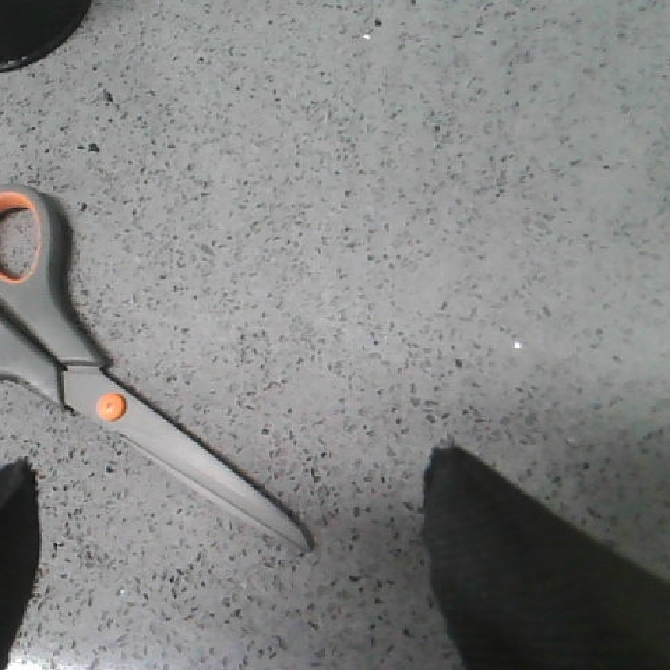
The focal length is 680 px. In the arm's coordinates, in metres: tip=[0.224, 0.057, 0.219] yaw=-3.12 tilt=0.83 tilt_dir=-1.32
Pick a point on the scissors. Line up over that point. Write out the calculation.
Scissors: at (38, 348)
Where the gripper would land: (327, 565)
Error right in the image ≈ -0.097 m
Error up in the image ≈ 0.079 m
Image right, in the arm's axes = (cos(yaw), sin(yaw)) = (cos(-3.12), sin(-3.12)) = (-1.000, -0.022)
Image up, in the arm's axes = (-sin(yaw), cos(yaw)) = (0.022, -1.000)
Move = error right × image right + error up × image up = -0.097 × (-1.000, -0.022) + 0.079 × (0.022, -1.000) = (0.099, -0.077) m
Target = tip + move = (0.224, 0.057) + (0.099, -0.077) = (0.323, -0.020) m
Distance to move = √(0.099² + (-0.077)²) = 0.125 m
Lined up before moving (within 0.02 m)? 0.125 ≥ 0.02, so no
